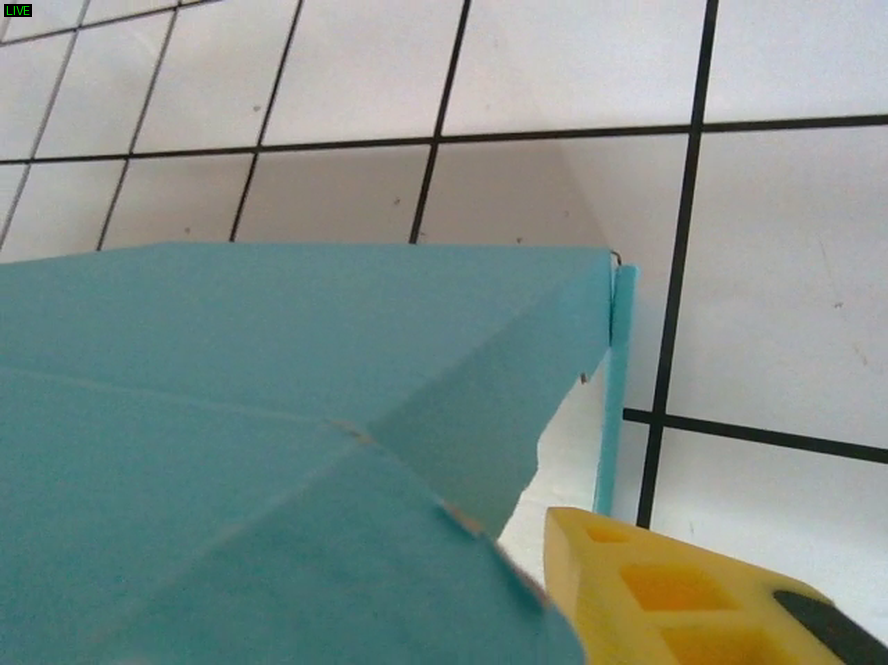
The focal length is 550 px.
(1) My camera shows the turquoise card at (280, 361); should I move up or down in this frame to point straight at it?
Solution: Up.
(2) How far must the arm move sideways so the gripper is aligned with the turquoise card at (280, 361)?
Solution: 2.8 cm left.
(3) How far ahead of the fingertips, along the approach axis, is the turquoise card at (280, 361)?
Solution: 0.8 cm.
